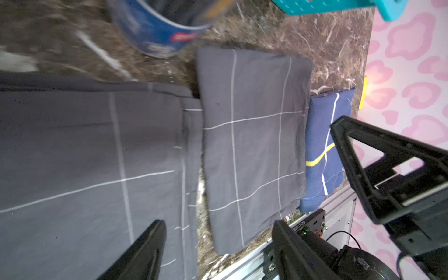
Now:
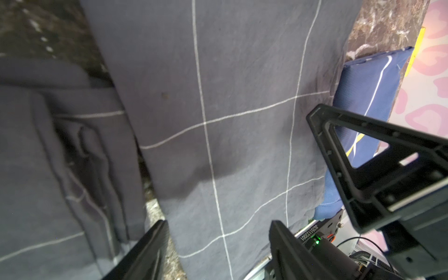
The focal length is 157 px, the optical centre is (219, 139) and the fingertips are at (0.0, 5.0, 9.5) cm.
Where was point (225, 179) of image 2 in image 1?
[240, 158]
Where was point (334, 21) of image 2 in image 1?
[300, 73]
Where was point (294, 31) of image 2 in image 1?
[278, 78]
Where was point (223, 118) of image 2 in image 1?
[242, 120]
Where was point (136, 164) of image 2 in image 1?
[201, 138]
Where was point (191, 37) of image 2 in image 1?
[230, 79]
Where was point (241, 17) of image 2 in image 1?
[253, 71]
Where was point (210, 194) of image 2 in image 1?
[231, 167]
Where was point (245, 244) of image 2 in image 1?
[251, 212]
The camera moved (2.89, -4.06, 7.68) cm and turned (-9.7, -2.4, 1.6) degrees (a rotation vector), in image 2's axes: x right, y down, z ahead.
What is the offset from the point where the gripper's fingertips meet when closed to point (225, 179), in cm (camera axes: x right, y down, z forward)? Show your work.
In image 1: (240, 158)
Lens distortion: small
With the camera's turn undone = (240, 158) rotated by (9.7, 2.4, -1.6) degrees = (247, 131)
Parallax in y = 131 - 179 = -48 px
Pixels from centre = 131 - 139 = -8 px
Depth = (focal length * move down - pixels from centre * move ahead) / parallax = (157 * (-4.06) - (-8) * 7.68) / (-48) = (-637.42 - (-61.44)) / (-48) = -575.98 / (-48) = 12.0 cm
Right of the camera ≈ 0.4 cm
Down from the camera ≈ 2.9 cm
Offset = (right, down, depth) - fingertips = (0.4, 2.9, 12.0) - (0.0, 5.0, 9.5) = (0.4, -2.1, 2.5) cm
Between the fingers? no
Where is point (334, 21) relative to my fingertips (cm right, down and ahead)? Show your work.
In image 1: (300, 73)
Lens distortion: small
With the camera's turn undone = (300, 73) rotated by (9.7, 2.4, -1.6) degrees = (314, 34)
Parallax in x = 314 - 334 = -20 px
Pixels from centre = 314 - 219 = 95 px
Depth = (focal length * move right - pixels from centre * move ahead) / parallax = (157 * 2.89 - 95 * 7.68) / (-20) = (453.73 - 729.6) / (-20) = -275.87 / (-20) = 13.8 cm
Right of the camera ≈ 10.2 cm
Down from the camera ≈ -9.7 cm
Offset = (right, down, depth) - fingertips = (10.2, -9.7, 13.8) - (0.0, 5.0, 9.5) = (10.2, -14.7, 4.3) cm
Between the fingers? no
